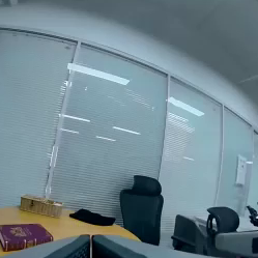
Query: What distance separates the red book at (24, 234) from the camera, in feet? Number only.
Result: 1.4
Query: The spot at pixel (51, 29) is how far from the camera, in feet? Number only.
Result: 4.5
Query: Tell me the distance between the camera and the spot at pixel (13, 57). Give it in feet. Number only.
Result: 3.8
